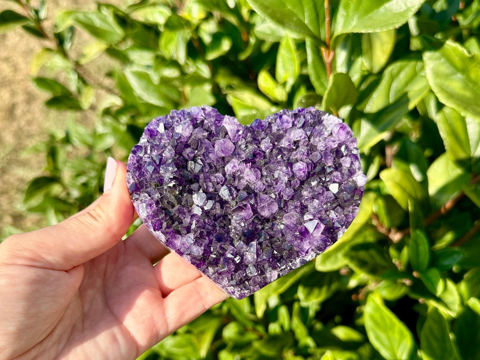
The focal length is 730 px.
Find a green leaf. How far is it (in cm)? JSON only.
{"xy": [382, 2], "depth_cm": 32.3}
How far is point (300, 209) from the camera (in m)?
0.358
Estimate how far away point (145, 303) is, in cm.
44.6
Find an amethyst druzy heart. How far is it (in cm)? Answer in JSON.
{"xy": [247, 190], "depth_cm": 35.9}
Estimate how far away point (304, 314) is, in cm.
44.9
